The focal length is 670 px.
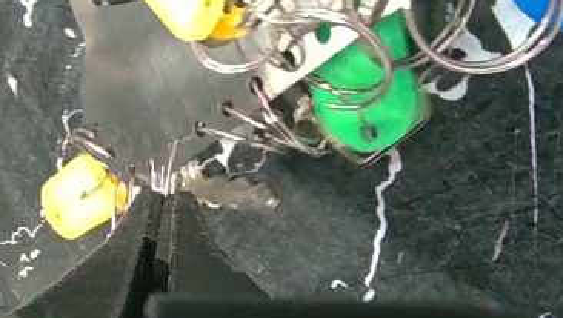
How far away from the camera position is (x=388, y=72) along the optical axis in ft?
0.430

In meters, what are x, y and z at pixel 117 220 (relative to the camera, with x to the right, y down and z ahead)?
(-0.054, 0.020, 0.215)

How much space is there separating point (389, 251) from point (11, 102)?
14.6cm

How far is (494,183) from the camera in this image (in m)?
0.137

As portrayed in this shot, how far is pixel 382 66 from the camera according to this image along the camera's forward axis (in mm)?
131

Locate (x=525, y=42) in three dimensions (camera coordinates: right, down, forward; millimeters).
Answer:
(43, -21, 123)

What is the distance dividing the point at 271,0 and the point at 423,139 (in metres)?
0.042

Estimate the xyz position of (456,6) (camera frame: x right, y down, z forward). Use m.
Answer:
(0.032, -0.028, 0.128)

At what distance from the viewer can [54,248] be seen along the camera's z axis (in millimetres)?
247

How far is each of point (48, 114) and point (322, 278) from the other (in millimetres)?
109

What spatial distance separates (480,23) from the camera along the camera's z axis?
0.127 metres

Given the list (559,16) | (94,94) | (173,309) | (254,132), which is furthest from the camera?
(94,94)

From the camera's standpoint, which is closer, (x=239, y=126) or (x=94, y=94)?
(x=239, y=126)

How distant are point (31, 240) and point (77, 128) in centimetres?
7.0

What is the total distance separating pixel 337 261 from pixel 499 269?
0.129ft

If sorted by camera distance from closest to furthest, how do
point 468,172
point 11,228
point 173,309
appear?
point 173,309 < point 468,172 < point 11,228

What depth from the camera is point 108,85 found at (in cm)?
18.9

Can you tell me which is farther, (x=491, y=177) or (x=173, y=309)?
(x=491, y=177)

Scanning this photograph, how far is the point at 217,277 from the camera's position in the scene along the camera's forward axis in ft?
0.306

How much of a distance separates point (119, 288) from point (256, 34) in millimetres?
73

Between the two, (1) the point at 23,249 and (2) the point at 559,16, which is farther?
(1) the point at 23,249

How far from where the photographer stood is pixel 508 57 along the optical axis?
12.6 cm

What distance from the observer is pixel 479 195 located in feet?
0.460
